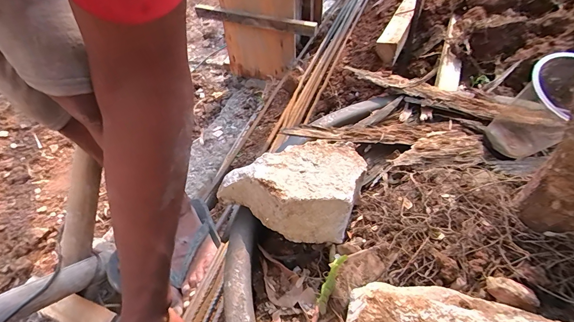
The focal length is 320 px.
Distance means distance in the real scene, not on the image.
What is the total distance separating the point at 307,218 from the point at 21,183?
1.119 m

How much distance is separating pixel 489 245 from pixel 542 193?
2.08 inches

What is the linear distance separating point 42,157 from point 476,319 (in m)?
1.315

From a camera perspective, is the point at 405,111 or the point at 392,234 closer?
the point at 392,234

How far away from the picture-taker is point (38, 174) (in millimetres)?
1031

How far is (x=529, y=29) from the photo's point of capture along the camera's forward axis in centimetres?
64.9

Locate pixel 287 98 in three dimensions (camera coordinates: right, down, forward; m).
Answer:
(0.002, -0.191, 0.968)

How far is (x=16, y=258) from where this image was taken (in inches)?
32.44

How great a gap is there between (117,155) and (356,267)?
0.789ft

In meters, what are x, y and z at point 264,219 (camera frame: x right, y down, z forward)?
(-0.022, 0.058, 0.313)

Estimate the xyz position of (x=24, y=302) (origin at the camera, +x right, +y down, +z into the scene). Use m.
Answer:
(-0.472, 0.255, 0.563)

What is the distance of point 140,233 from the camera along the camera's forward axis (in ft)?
1.010

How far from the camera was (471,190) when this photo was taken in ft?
0.925

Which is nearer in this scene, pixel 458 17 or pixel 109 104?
pixel 109 104

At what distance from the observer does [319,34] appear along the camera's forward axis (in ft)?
4.262

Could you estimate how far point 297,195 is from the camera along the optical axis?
28.1 cm

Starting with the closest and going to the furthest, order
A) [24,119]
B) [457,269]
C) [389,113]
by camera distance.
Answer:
[457,269]
[389,113]
[24,119]

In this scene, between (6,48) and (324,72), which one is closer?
(6,48)

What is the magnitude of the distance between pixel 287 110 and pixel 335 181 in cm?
62.8

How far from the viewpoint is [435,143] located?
0.407 m

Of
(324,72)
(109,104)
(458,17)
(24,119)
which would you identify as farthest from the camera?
(24,119)

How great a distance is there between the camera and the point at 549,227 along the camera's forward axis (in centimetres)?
23.4

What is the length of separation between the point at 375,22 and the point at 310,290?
100.5cm
